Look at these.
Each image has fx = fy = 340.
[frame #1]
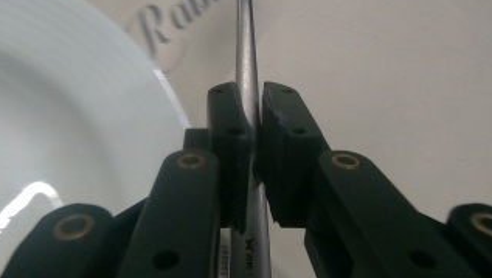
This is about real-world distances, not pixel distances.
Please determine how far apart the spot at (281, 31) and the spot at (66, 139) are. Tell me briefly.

Estimated: 11.8 centimetres.

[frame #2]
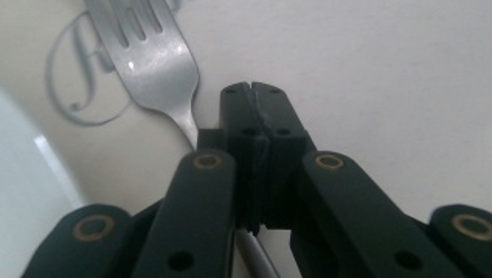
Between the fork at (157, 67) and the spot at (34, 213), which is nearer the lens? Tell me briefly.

That's the spot at (34, 213).

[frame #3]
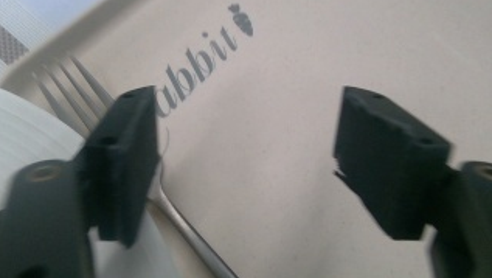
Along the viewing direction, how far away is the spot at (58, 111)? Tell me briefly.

Roughly 14.0 centimetres.

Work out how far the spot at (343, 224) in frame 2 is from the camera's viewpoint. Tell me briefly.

6.2 centimetres or so.

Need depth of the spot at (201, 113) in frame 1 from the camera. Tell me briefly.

Close to 15.9 centimetres.

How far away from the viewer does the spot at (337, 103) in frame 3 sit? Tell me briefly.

The spot at (337, 103) in frame 3 sits about 16.7 centimetres away.

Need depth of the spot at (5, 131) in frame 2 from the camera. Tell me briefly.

Depth: 7.0 centimetres.

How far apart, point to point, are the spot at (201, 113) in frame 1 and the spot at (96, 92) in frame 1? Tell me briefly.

About 5.1 centimetres.

